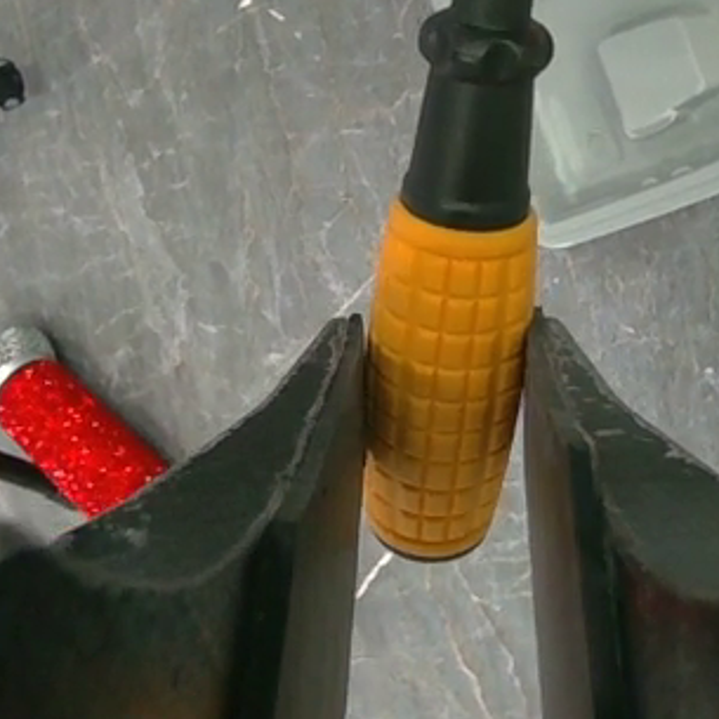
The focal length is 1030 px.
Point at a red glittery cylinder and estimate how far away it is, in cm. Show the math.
Pixel: (88, 451)
Edge pixels: (20, 445), (81, 383)
Size in pixels = √((81 − 20)² + (445 − 383)²) = 87 px
Real size ≈ 3.8 cm
Distance from the camera = focal length × real size / size in pixels = 1030 × 3.8 / 87 = 45.0 cm
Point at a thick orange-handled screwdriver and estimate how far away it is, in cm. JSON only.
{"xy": [456, 274], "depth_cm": 12.6}
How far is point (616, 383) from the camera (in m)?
0.32
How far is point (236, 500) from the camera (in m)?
0.08
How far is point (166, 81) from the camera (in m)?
0.43
